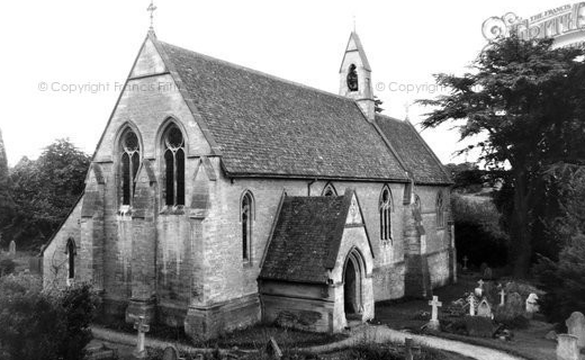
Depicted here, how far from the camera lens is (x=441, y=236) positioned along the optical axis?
3445 centimetres

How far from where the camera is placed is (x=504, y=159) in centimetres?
3413

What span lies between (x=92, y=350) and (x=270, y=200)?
8.92 meters

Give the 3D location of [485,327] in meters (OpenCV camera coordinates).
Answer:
(7.87, 6.03, 19.45)

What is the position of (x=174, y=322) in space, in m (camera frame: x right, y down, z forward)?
(-4.59, 5.56, 18.75)

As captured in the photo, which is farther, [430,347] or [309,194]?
[309,194]

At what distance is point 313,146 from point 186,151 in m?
7.43

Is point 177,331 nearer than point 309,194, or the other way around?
point 177,331

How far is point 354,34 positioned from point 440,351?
23228 millimetres

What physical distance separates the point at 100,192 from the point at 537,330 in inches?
796

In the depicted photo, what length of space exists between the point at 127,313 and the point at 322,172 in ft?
35.1

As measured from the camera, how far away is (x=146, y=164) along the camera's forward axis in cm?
1974

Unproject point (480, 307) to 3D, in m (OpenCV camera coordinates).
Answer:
(8.23, 5.57, 20.83)

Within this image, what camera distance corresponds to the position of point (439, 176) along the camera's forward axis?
34.6 metres

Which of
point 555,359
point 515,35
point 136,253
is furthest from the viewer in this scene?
point 515,35

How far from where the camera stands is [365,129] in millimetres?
31101

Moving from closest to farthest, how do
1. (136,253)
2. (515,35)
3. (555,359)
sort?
(555,359) < (136,253) < (515,35)

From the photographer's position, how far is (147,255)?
19.5m

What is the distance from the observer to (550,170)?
87.8 ft

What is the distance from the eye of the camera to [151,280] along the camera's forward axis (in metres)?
19.5

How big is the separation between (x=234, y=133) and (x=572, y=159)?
815 inches

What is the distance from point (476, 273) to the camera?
38482 mm

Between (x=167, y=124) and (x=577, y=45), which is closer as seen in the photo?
(x=167, y=124)
